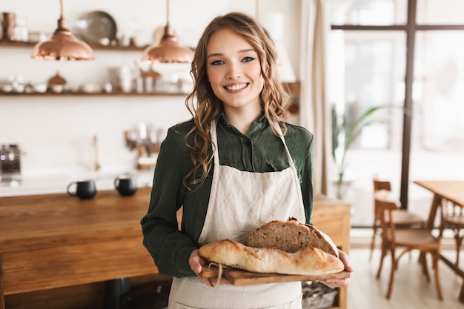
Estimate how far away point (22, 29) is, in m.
4.422
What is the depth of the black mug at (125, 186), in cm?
292.6
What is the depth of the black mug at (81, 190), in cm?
282.2
